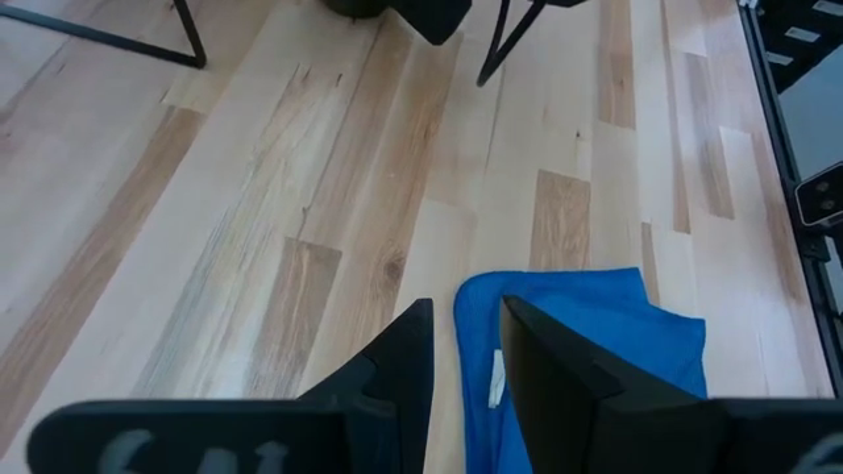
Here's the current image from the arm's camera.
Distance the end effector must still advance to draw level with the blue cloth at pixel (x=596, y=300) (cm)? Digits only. 17.1
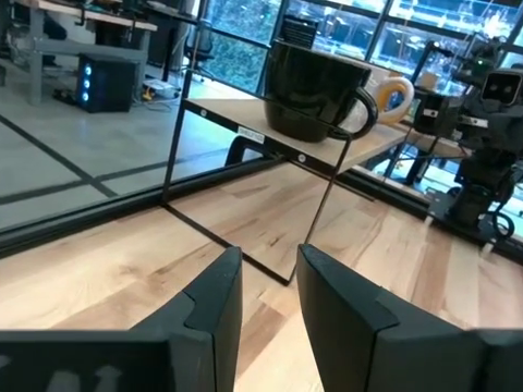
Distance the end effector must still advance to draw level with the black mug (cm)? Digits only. 26.4
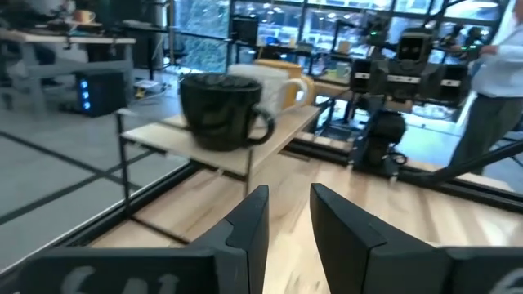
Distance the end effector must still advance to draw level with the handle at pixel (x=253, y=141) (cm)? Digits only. 23.5
